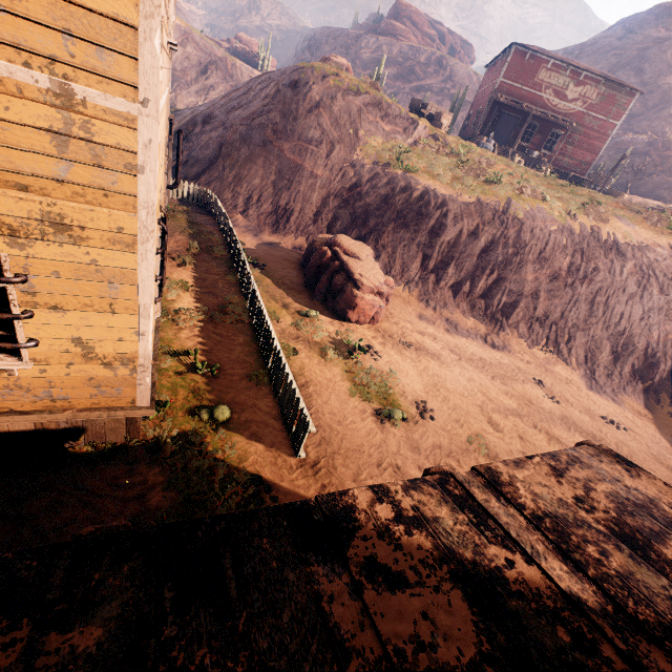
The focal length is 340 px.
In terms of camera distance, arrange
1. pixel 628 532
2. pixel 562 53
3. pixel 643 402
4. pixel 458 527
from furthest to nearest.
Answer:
1. pixel 562 53
2. pixel 643 402
3. pixel 628 532
4. pixel 458 527

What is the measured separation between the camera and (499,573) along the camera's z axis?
1.68 meters

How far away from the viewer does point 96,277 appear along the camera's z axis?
12.9 ft

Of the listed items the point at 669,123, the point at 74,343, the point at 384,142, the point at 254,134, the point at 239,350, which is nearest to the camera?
the point at 74,343

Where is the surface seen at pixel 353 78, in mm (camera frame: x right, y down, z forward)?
(1109, -16507, 21516)

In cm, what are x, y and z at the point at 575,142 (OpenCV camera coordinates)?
(1927, -1556, 2698)

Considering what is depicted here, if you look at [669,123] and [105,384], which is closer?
[105,384]

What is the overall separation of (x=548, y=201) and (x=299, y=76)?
15768 mm

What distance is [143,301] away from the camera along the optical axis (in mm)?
4285

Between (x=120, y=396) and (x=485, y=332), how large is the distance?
546 inches

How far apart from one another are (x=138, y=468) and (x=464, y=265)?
590 inches

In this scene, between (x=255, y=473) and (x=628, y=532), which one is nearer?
(x=628, y=532)

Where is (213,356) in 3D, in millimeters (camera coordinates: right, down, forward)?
(-2986, 500, 8203)

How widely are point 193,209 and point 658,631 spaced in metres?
19.2

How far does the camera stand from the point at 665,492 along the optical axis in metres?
2.69

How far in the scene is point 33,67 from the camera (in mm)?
2832

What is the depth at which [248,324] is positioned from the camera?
9773 mm

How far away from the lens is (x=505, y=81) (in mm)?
25797

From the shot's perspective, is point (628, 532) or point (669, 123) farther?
point (669, 123)

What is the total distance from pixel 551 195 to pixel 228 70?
41039mm

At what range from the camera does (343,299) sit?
457 inches

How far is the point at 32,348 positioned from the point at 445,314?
14044 mm

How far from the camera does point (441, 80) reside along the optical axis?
1999 inches
